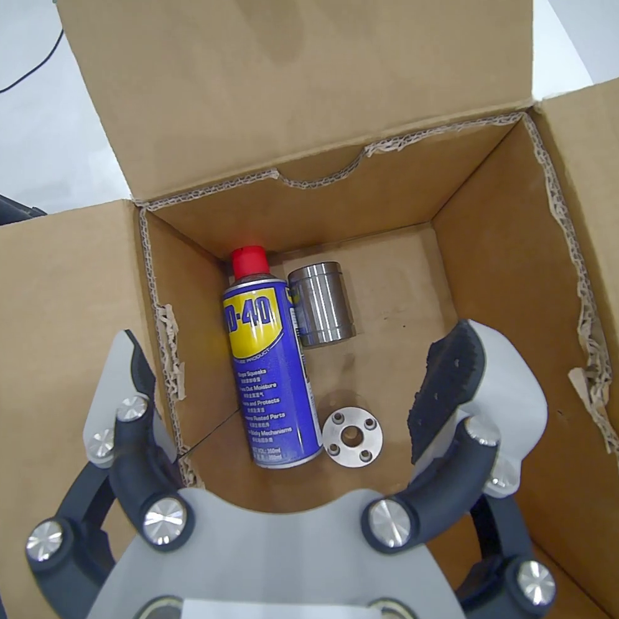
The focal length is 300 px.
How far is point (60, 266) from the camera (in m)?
0.167
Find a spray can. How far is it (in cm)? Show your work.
Location: (277, 402)
Opposite edges: (242, 248), (291, 465)
Size in the image = sqrt((291 - 242)^2 + (465 - 248)^2) = 222 px
True size ≈ 19.0 cm
Depth = focal length * true size / size in the image = 300 * 19.0 / 222 = 25.7 cm
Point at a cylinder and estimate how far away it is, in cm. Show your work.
Location: (318, 295)
Opposite edges: (312, 264), (329, 343)
Size in the image = sqrt((329 - 312)^2 + (343 - 264)^2) = 81 px
True size ≈ 7.0 cm
Depth = focal length * true size / size in the image = 300 * 7.0 / 81 = 25.9 cm
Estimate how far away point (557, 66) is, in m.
0.291
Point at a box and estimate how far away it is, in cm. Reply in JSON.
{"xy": [382, 140], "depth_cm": 15.6}
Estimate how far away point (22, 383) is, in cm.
16.3
